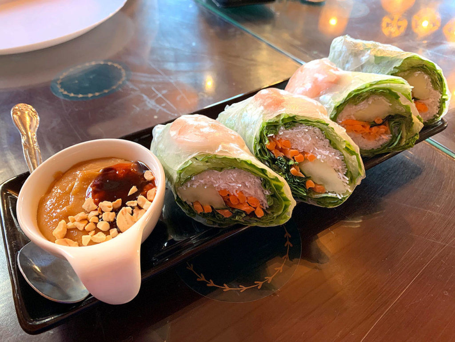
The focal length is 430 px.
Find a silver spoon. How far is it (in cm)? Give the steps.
Position in the image: (33, 255)
Endpoints: (20, 103), (56, 300)
Size in the image = √((56 − 20)² + (300 − 103)²) = 200 px
Physical size ≈ 9.7 cm
Distance from the camera = focal length × physical size ÷ size in the image = 430 × 9.7 ÷ 200 = 20.9 cm
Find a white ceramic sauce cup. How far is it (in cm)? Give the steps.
Position in the image: (105, 257)
Endpoints: (73, 146), (121, 303)
Size in the image = √((121 − 73)² + (303 − 146)²) = 164 px
Physical size ≈ 7.2 cm
Distance from the camera = focal length × physical size ÷ size in the image = 430 × 7.2 ÷ 164 = 18.9 cm
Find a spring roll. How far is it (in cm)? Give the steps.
Position in the image: (298, 144)
Endpoints: (241, 101), (353, 188)
Size in the image = √((353 − 241)² + (188 − 101)²) = 142 px
Physical size ≈ 8.2 cm
Distance from the camera = focal length × physical size ÷ size in the image = 430 × 8.2 ÷ 142 = 24.8 cm
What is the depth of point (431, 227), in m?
0.265
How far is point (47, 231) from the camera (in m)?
0.202
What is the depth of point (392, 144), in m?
0.280
